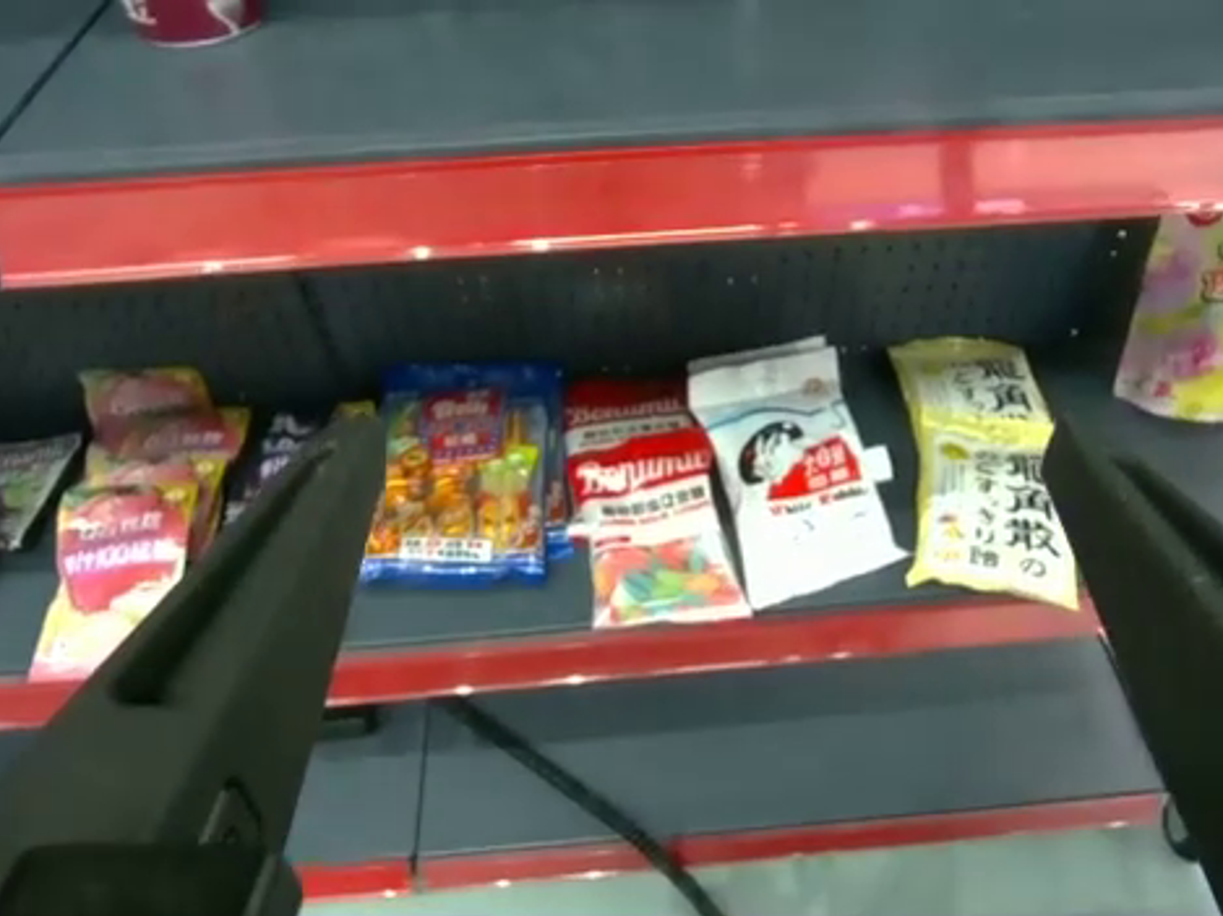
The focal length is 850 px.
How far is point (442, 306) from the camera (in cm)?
77.7
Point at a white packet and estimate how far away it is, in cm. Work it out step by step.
Location: (817, 538)
Opposite edges: (758, 362), (829, 586)
Apparent span = sqrt((829 - 758)^2 + (586 - 362)^2) = 235 px
Physical span: about 21.2 cm
Distance from the camera = focal length * physical span / apparent span = 850 * 21.2 / 235 = 76.7 cm
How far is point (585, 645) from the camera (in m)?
0.68
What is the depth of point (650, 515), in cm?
70.3
